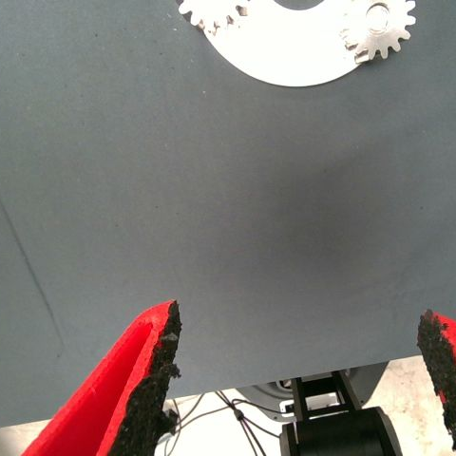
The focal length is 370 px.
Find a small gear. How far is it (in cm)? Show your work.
Position in the image: (376, 23)
Edge pixels: (342, 31), (408, 31)
Size in the image = 408 - 342 = 66 px
True size ≈ 4.2 cm
Distance from the camera = focal length × true size / size in the image = 370 × 4.2 / 66 = 23.5 cm
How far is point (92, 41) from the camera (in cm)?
23.4
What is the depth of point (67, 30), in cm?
23.2
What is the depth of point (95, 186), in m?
0.267
